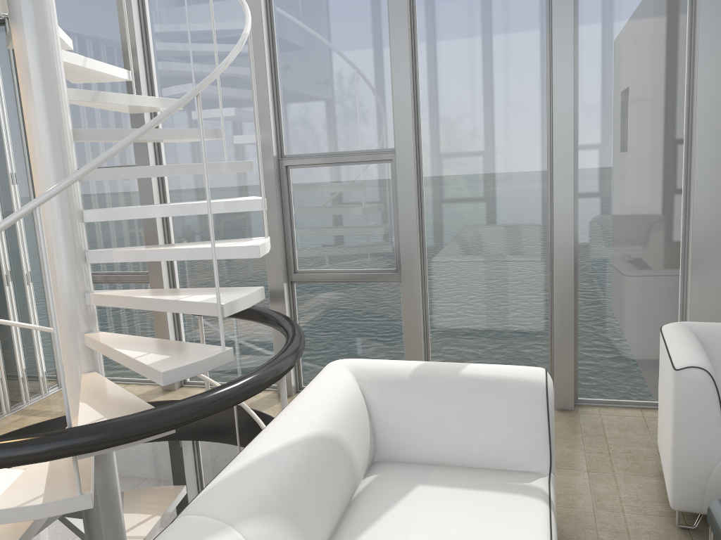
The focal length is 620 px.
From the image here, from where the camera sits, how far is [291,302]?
14.0ft

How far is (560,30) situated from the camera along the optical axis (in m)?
3.43

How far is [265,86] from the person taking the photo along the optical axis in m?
3.94

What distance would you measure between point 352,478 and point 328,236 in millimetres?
2159

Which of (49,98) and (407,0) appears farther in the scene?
(407,0)

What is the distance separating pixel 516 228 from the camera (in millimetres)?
3792

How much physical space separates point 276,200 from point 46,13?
1.66 m

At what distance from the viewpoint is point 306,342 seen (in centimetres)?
431

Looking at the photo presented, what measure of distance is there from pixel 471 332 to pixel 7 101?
11.8 ft

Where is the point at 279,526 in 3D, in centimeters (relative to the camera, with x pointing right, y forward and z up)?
(-22, 166, -68)

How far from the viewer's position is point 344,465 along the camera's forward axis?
214cm

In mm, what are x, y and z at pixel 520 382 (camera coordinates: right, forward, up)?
(617, 2406, -433)

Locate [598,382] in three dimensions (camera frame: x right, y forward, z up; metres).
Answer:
(1.46, 3.82, -0.69)

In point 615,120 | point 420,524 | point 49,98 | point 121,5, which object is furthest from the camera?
point 121,5

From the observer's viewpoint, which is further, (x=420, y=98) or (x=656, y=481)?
(x=420, y=98)

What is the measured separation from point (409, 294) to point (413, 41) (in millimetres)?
1540

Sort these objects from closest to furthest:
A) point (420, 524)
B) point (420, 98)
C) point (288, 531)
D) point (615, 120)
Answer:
point (288, 531)
point (420, 524)
point (615, 120)
point (420, 98)

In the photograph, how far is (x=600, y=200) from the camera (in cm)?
363

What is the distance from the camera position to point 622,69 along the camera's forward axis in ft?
11.4

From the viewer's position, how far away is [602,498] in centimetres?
281

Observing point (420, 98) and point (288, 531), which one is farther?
point (420, 98)

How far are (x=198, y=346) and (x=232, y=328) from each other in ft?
5.67

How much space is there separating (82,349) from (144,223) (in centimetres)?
146
